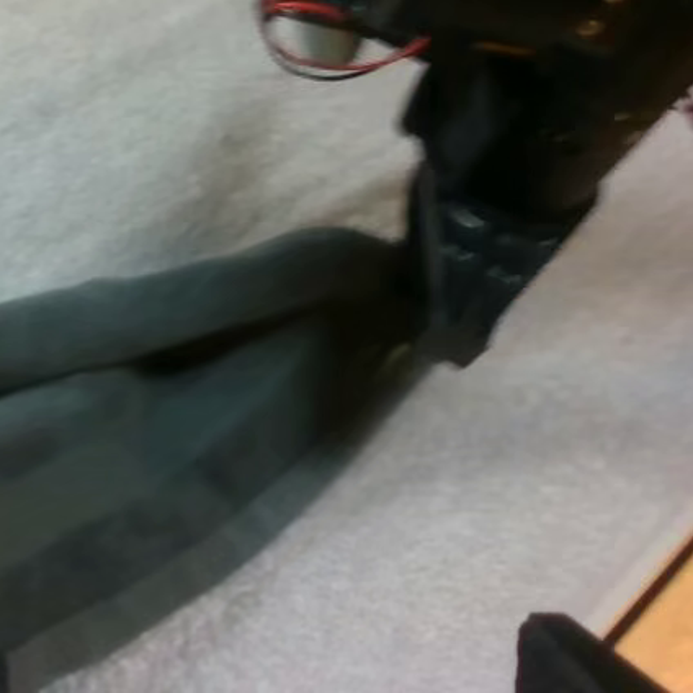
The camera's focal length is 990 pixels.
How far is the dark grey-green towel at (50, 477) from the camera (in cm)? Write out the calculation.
Real size ≈ 12.4 cm
Edges: (7, 303), (95, 660)
Size in pixels = √((95 - 7)² + (660 - 303)²) = 368 px
Depth = focal length · real size / size in pixels = 990 · 12.4 / 368 = 33.4 cm
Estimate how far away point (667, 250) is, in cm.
45.1
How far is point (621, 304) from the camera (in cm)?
43.0
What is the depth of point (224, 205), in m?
0.415
